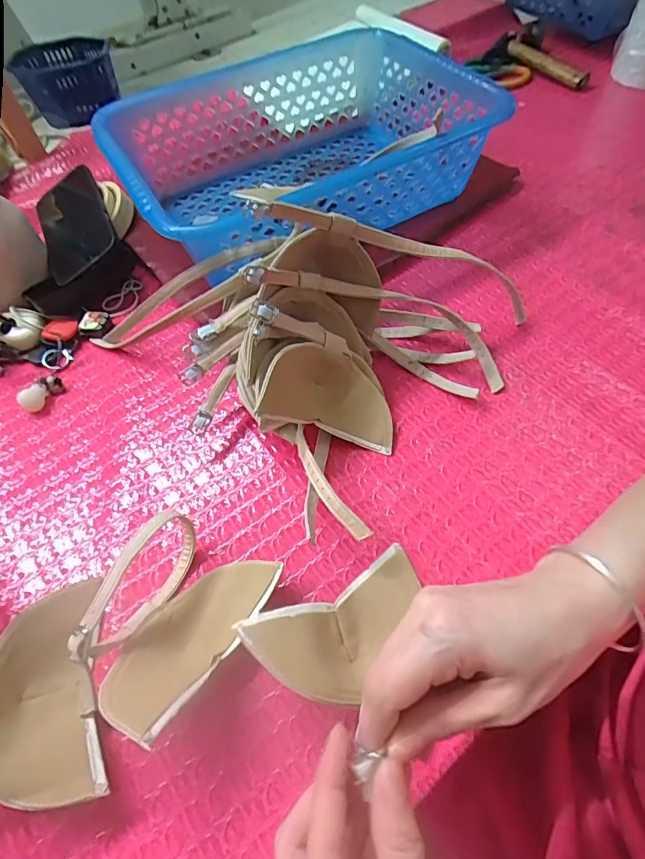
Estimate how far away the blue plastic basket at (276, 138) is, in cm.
48.0
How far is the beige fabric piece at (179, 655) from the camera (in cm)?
27.1
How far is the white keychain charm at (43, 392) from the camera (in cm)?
40.5
